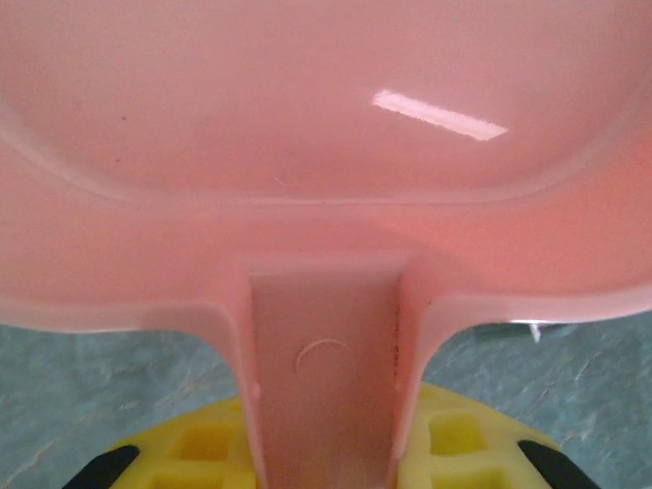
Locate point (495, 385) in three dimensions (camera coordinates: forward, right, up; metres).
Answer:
(0.428, 0.179, -0.149)

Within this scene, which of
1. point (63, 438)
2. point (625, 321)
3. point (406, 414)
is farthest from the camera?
point (625, 321)

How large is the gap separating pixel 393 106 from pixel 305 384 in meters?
0.05

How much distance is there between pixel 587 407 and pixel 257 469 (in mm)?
545

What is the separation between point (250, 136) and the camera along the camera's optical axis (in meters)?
0.08

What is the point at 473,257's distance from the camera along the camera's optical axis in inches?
2.41

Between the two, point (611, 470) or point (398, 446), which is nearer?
point (398, 446)

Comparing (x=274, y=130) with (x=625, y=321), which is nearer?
(x=274, y=130)

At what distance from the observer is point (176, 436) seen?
0.214ft

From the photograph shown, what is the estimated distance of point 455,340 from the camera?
414mm

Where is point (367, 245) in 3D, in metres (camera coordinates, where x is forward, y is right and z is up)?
(0.062, 0.006, 0.000)

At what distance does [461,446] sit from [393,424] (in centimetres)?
1.6

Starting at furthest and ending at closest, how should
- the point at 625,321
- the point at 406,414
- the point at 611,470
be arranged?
the point at 625,321 > the point at 611,470 > the point at 406,414

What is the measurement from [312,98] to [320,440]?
0.06m

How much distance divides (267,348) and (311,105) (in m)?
0.04

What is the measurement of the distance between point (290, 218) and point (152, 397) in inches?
11.49

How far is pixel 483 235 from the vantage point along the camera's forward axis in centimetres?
6.6

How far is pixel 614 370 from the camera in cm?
50.0

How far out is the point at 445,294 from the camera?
0.176ft

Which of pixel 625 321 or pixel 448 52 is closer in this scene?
pixel 448 52

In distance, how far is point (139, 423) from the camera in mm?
299

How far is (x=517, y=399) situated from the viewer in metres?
0.44

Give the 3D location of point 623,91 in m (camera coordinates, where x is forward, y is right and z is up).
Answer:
(0.072, 0.053, 0.027)
